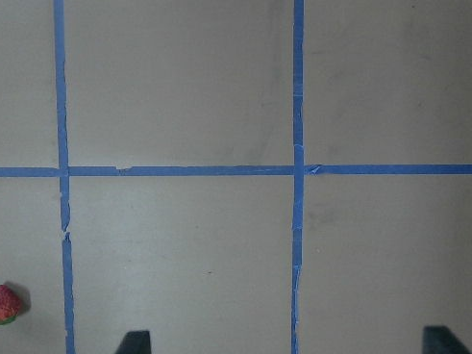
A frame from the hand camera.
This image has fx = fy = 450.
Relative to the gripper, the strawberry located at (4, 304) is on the left.
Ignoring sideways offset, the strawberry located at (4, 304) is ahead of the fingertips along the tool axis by 280 mm.
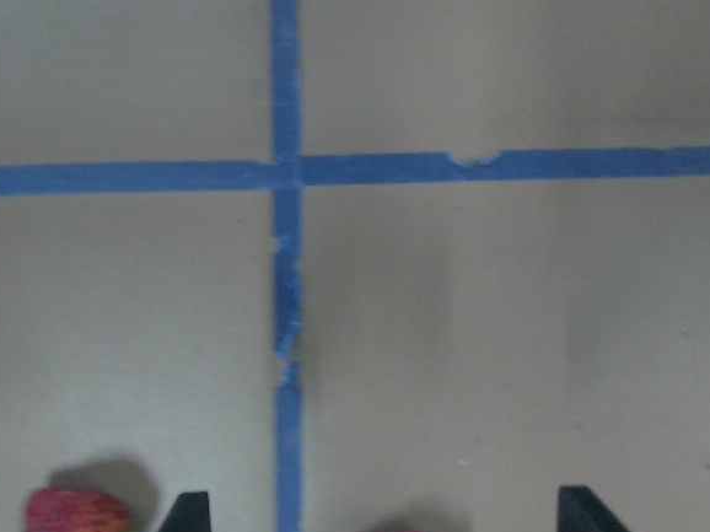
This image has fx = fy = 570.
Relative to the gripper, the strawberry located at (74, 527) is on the left.
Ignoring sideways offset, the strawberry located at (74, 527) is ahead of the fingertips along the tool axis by 24 mm.
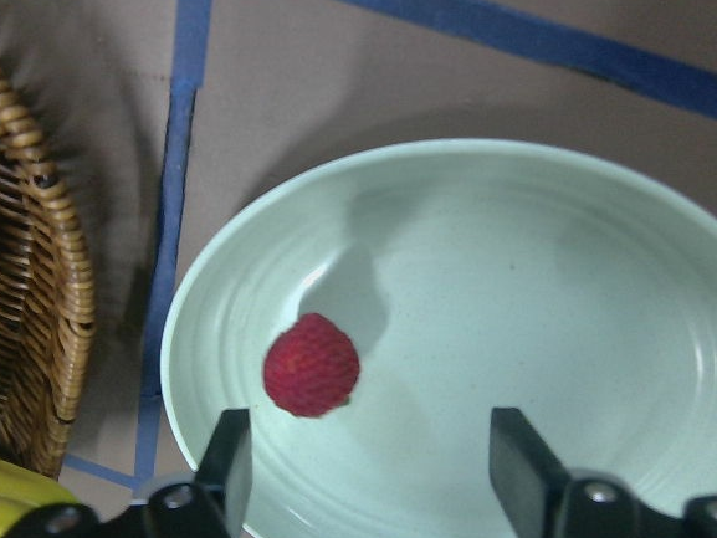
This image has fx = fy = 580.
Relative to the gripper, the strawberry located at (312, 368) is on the left.
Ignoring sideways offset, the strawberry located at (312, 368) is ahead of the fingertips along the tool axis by 23 mm.
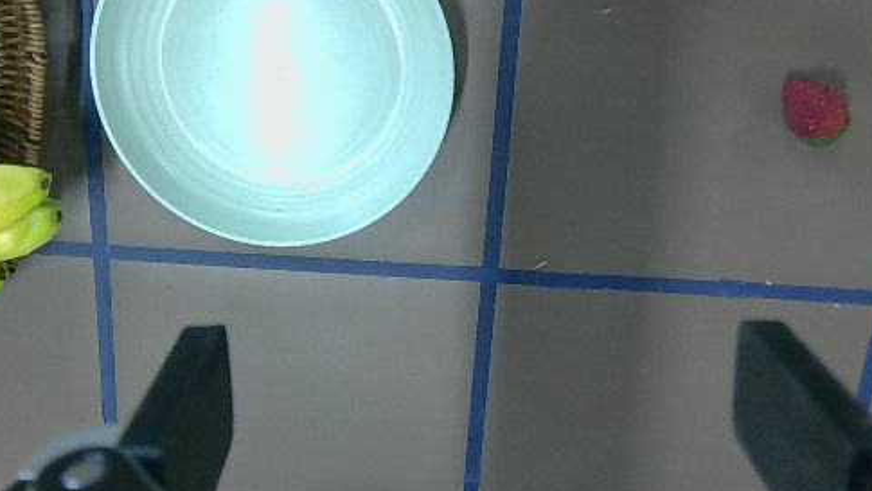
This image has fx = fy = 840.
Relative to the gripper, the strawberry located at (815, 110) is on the right.
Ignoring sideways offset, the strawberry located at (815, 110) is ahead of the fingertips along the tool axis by 303 mm.
